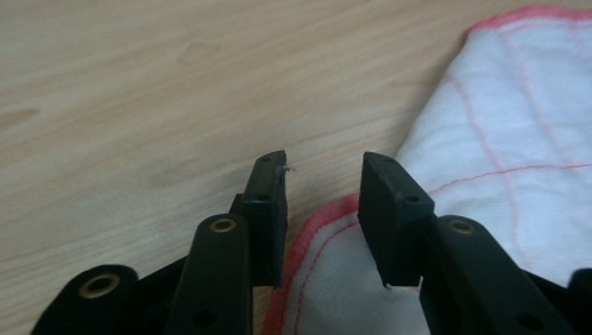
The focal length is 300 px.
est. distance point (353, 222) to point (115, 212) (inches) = 4
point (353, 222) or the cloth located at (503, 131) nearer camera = point (353, 222)
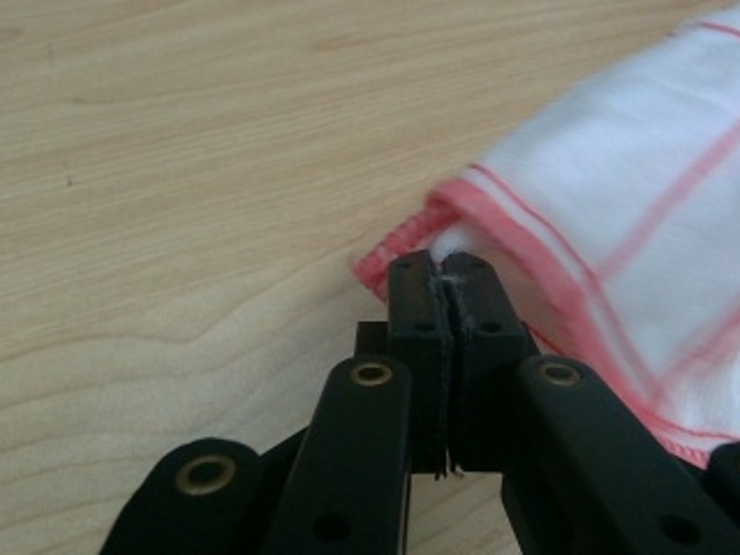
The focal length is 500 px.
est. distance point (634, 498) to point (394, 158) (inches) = 5
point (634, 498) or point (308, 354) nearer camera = point (634, 498)
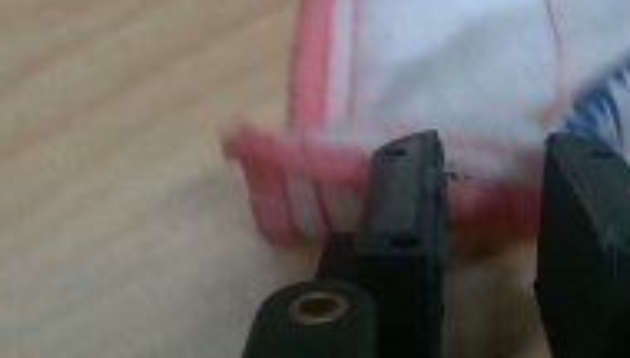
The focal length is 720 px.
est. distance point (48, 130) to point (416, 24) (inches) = 3
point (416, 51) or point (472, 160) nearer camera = point (472, 160)
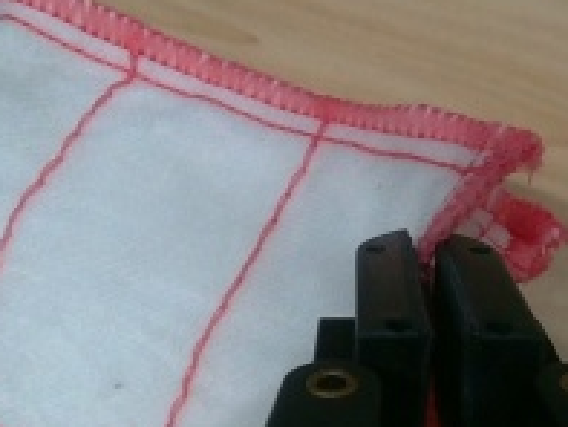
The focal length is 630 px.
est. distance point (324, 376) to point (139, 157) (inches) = 3
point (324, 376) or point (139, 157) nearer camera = point (324, 376)
